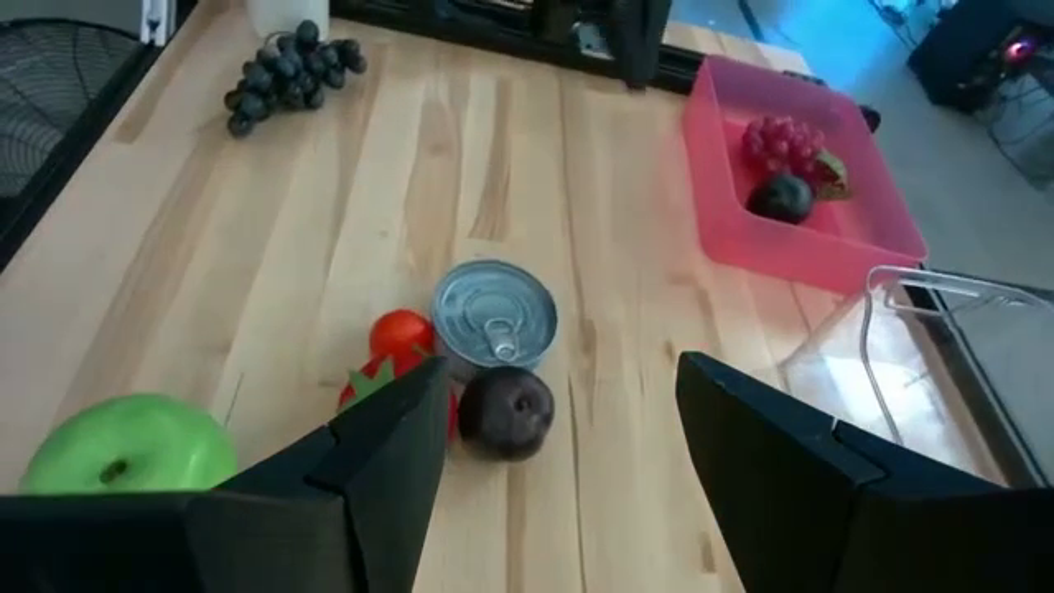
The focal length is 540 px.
Estimate the distance from the camera to the red tomato located at (x=401, y=331).
Answer:
Approximately 33.4 cm.
Set the gripper width for the red tomato located at (x=401, y=331): how wide is it?
Answer:
Approximately 2.6 cm.
The length of the red tomato located at (x=401, y=331) is what?
Answer:
Approximately 4.0 cm.
